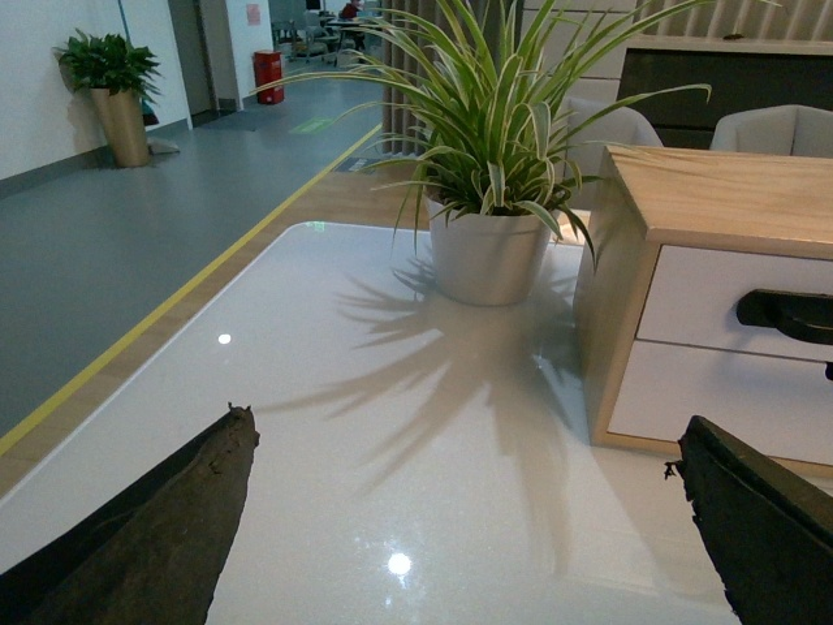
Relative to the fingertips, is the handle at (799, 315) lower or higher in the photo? higher
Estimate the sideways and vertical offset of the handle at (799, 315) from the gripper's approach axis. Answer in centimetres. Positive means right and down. (+24.9, +10.1)
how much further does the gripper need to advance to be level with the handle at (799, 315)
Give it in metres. 0.222
